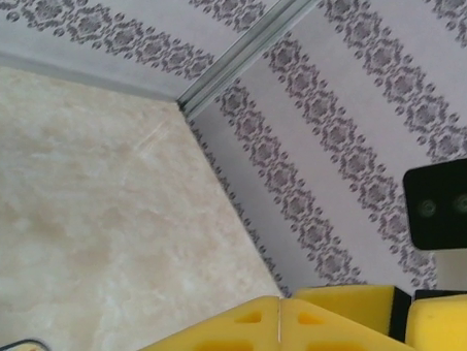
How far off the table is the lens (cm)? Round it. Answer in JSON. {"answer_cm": 35}
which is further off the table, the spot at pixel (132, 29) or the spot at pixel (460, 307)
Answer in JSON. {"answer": "spot at pixel (460, 307)"}
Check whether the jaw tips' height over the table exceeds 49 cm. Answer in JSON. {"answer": false}
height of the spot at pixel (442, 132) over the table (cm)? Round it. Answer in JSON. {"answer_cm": 34}
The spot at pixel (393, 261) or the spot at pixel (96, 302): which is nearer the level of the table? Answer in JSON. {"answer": "spot at pixel (96, 302)"}
